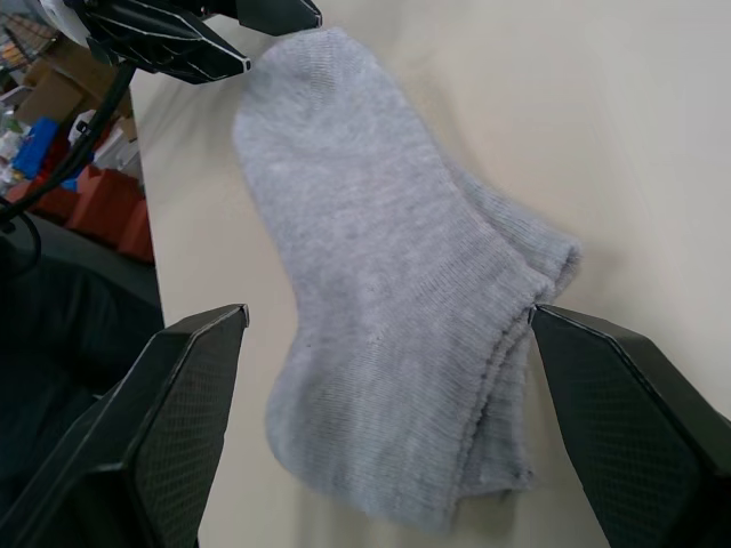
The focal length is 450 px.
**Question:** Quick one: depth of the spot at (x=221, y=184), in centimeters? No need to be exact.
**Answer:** I'd estimate 27 cm.

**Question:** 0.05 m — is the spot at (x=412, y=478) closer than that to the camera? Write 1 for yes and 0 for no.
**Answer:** 0

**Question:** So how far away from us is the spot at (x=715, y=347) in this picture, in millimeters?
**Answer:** It's roughly 98 mm from the lens.

